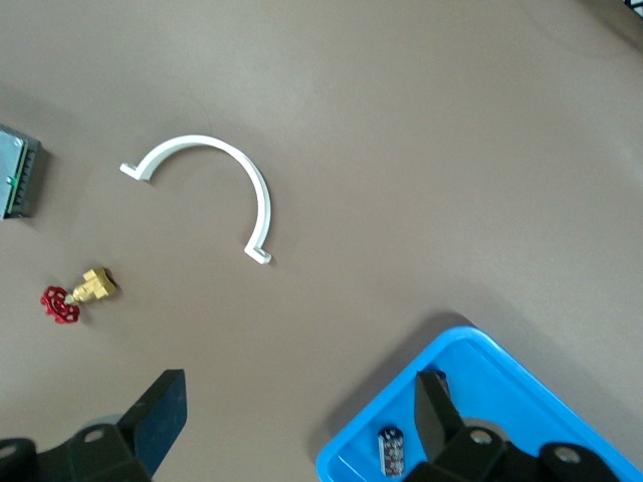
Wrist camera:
| pixel of the box | 18,176 |
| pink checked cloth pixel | not visible |
| camera range to the red handle | 46.5 cm |
| camera-to-spot at pixel 558,206 distance | 42.1 cm |
| range delta the spot at pixel 241,431 minus the spot at pixel 379,68 | 7.5 cm |
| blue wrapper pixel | no blue wrapper in view |
